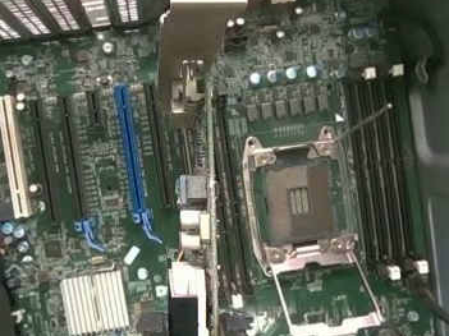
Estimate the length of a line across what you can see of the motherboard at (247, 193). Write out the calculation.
Actual size: about 30.5 cm
Opposite edges: (3, 238), (415, 163)
Size in pixels = sqrt((415 - 3)^2 + (238 - 163)^2) = 419 px
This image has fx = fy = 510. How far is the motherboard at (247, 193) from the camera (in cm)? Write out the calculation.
Depth = focal length * actual size / size in pixels = 510 * 30.5 / 419 = 37.1 cm
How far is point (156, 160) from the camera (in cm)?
36.1
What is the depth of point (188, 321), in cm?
13.9
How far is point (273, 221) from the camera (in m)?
0.37
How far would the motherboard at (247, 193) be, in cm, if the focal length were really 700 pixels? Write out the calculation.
Depth = focal length * actual size / size in pixels = 700 * 30.5 / 419 = 51.0 cm
